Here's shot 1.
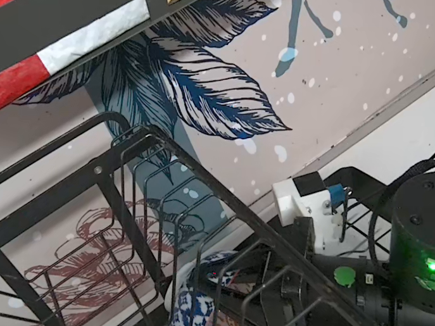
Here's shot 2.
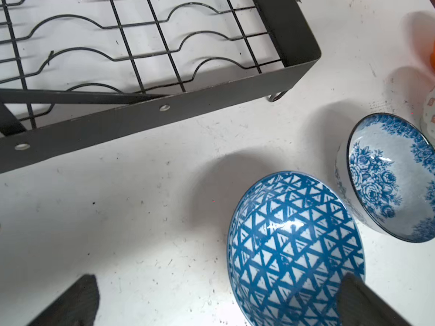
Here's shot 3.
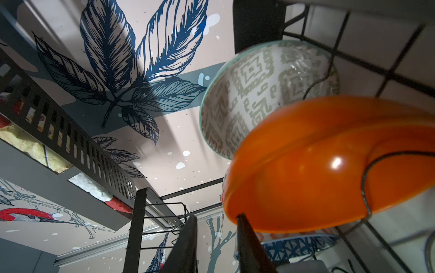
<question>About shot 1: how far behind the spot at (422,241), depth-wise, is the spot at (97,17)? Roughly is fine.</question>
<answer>about 57 millimeters</answer>
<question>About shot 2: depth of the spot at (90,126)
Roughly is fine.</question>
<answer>about 176 millimeters</answer>
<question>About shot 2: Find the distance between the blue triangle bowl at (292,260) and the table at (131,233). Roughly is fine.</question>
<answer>about 147 millimeters</answer>
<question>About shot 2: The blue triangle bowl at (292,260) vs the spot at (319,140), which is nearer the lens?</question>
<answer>the blue triangle bowl at (292,260)</answer>
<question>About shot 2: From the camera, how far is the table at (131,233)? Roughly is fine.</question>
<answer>about 218 millimeters</answer>
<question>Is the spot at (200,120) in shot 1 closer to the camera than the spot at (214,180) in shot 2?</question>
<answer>nope</answer>
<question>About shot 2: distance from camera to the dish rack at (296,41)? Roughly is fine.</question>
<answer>about 250 millimeters</answer>
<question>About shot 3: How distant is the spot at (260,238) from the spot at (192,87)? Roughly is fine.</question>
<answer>about 298 millimeters</answer>
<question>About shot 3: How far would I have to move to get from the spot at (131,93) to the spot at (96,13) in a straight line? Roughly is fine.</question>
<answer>about 133 millimeters</answer>
